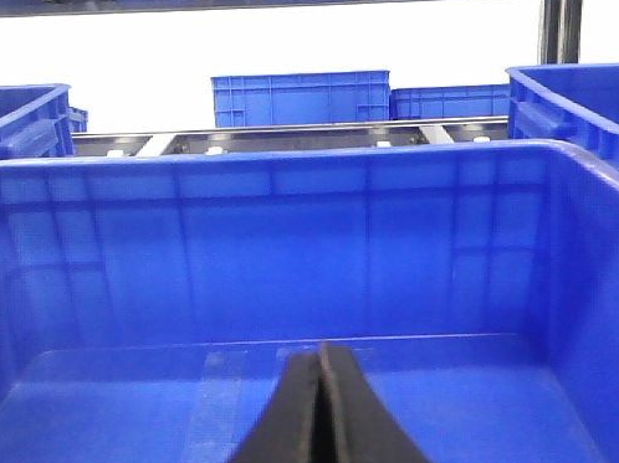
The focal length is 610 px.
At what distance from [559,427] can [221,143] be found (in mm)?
845

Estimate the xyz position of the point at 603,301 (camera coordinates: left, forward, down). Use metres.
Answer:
(-0.178, 0.374, 0.042)

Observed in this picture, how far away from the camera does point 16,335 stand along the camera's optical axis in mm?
471

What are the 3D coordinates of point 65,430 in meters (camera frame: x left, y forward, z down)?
(0.166, 0.420, 0.135)

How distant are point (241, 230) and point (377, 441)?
38.4 centimetres

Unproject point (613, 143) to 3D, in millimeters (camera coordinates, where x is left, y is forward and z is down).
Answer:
(-233, 475, -68)

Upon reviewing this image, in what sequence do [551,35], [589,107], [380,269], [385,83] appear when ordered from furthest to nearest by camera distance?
[551,35], [385,83], [589,107], [380,269]

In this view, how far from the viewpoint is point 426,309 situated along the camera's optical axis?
0.490m

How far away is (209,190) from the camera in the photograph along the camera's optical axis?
44.7 cm

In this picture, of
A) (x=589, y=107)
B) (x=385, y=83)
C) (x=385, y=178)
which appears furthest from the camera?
(x=385, y=83)

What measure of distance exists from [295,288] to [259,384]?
0.077m

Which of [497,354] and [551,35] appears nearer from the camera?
[497,354]

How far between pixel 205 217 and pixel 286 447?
385 mm

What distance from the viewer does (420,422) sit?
0.417 metres

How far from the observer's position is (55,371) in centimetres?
47.8

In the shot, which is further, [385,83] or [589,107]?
[385,83]

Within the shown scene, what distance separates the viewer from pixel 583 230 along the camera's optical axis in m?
0.399

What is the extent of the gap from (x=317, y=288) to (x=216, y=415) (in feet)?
0.397

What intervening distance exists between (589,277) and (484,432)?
0.399 ft

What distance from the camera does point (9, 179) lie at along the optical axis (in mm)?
445

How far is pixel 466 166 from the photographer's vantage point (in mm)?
445

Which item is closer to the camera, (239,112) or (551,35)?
(239,112)

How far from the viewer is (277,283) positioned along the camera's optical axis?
1.572 feet
